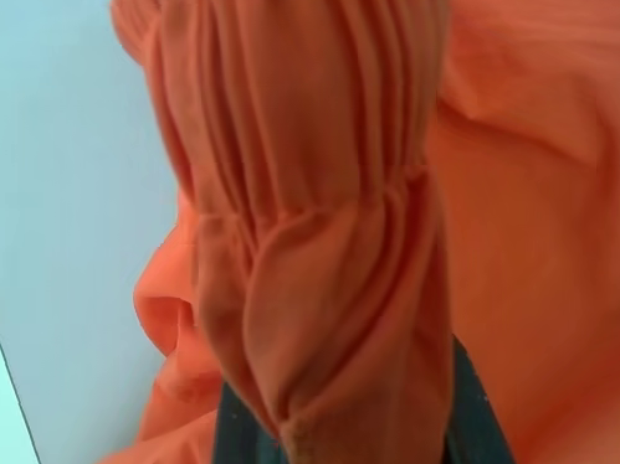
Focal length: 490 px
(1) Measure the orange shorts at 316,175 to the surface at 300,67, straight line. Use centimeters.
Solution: Just about 1.4 centimeters.
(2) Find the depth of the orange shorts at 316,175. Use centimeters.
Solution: Maybe 6.2 centimeters.
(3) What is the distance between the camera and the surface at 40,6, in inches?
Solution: Roughly 10.6 inches from the viewpoint.
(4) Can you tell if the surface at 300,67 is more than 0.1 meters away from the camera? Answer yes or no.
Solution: No
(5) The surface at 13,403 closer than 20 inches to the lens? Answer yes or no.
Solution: Yes
